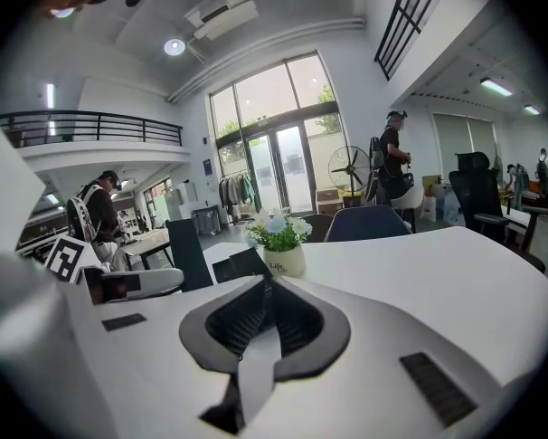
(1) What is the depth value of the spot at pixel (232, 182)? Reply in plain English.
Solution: The distance from the camera to the spot at pixel (232, 182) is 10.9 feet.
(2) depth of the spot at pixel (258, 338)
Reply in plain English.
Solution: The range from the camera to the spot at pixel (258, 338) is 0.6 feet.
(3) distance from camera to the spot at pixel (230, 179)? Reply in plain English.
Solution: Measured from the camera, the spot at pixel (230, 179) is 11.1 feet away.
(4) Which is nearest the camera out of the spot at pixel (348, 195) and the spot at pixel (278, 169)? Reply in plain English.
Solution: Between the spot at pixel (278, 169) and the spot at pixel (348, 195), the nearer to the camera turns out to be the spot at pixel (348, 195).
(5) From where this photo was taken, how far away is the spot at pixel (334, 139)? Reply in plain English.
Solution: The spot at pixel (334, 139) lies at roughly 9.1 feet from the camera.
